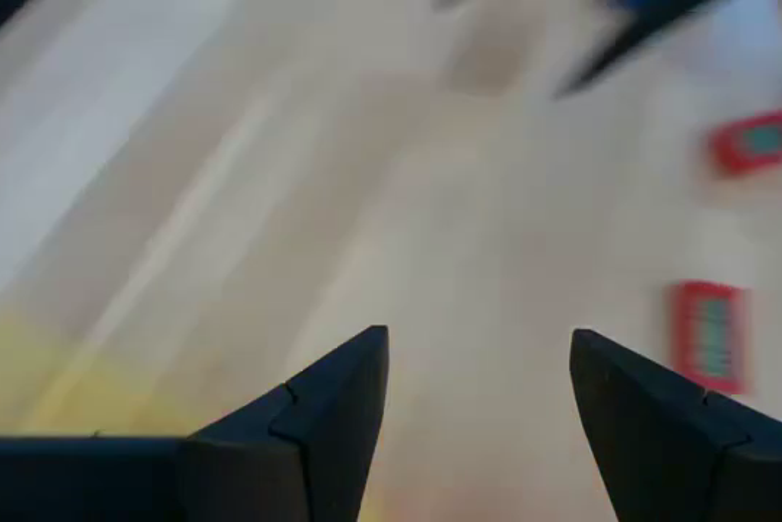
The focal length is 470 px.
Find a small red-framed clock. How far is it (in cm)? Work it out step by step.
Location: (708, 332)
Opposite edges: (674, 337), (743, 337)
Size in the image = 743 - 674 = 69 px
Actual size: about 4.1 cm
Distance from the camera = focal length * actual size / size in the image = 470 * 4.1 / 69 = 27.9 cm
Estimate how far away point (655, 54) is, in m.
0.341
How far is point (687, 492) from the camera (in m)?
0.064
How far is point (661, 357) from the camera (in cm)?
27.1
